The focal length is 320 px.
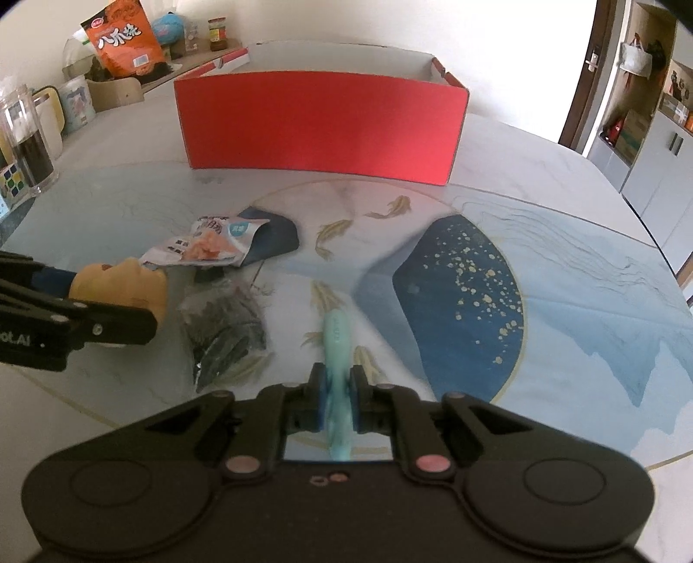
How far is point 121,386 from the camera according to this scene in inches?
6.34

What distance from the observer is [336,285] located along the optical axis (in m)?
0.22

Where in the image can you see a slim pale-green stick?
(336,342)

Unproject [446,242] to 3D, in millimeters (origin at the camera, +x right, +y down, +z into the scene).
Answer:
(88, -45, 253)

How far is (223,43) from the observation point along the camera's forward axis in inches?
33.43

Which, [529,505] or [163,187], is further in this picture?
[163,187]

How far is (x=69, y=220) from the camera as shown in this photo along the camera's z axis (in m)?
0.27

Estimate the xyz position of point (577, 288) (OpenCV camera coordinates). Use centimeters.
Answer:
(21.2, -0.7, 23.0)

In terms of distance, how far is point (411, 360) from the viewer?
0.19 metres

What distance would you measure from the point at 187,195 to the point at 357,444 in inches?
10.71

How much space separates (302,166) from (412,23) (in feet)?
3.20

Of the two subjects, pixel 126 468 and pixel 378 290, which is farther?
pixel 378 290

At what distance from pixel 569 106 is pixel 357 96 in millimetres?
1220

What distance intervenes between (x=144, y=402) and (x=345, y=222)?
0.20 metres

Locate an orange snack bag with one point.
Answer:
(121, 38)

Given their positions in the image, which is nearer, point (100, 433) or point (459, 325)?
point (100, 433)

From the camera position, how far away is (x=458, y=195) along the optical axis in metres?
0.30

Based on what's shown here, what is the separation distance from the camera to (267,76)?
0.23m

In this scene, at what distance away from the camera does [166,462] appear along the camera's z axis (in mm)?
51
